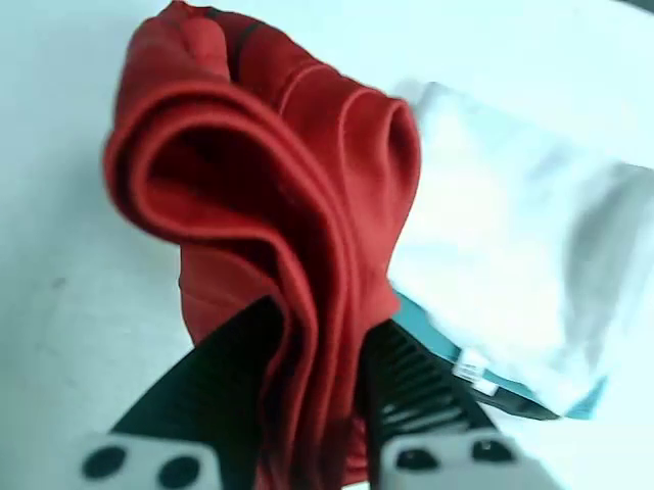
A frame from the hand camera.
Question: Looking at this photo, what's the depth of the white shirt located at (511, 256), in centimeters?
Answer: 25.5 centimeters.

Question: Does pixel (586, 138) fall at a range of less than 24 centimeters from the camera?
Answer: No.

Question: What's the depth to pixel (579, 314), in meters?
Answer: 0.254 meters.

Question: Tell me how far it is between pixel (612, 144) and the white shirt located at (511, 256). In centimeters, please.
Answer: 14.4 centimeters.

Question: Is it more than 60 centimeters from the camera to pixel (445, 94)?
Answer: No.

